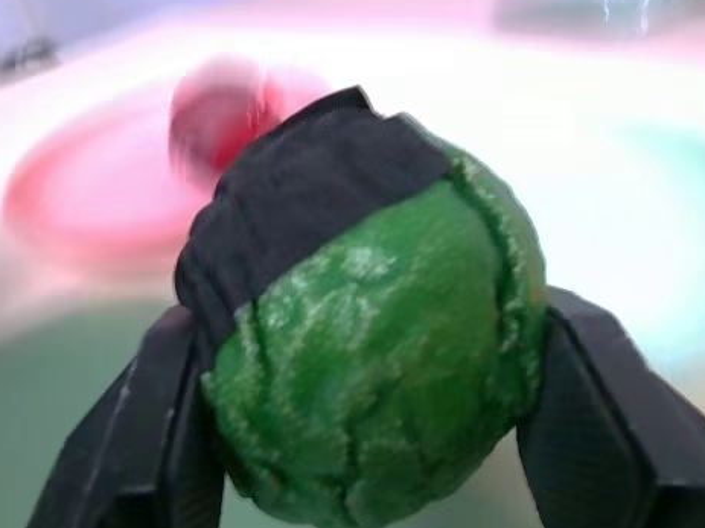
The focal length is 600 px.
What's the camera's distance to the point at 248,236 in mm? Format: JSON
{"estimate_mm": 73}
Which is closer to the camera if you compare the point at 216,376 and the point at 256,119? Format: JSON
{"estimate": "point at 216,376"}
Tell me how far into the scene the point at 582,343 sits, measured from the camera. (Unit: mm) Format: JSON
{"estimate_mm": 72}
